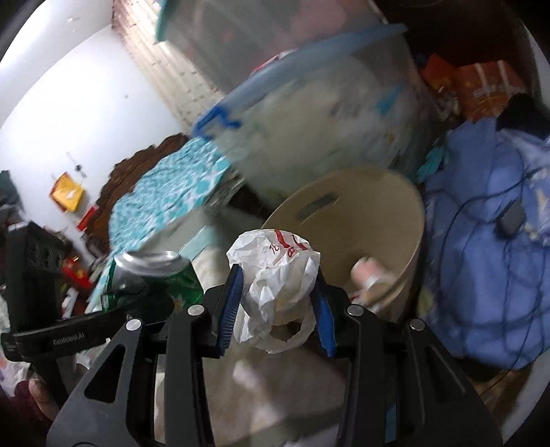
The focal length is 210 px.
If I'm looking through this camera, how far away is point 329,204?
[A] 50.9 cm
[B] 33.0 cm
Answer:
B
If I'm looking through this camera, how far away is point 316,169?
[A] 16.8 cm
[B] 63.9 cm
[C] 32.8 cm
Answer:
C
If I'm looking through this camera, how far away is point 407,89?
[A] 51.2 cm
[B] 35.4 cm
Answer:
B
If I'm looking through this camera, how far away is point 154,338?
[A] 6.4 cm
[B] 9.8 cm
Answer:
A
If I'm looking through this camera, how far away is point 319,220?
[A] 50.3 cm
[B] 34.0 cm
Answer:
B
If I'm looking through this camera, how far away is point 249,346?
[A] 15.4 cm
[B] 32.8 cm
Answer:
A
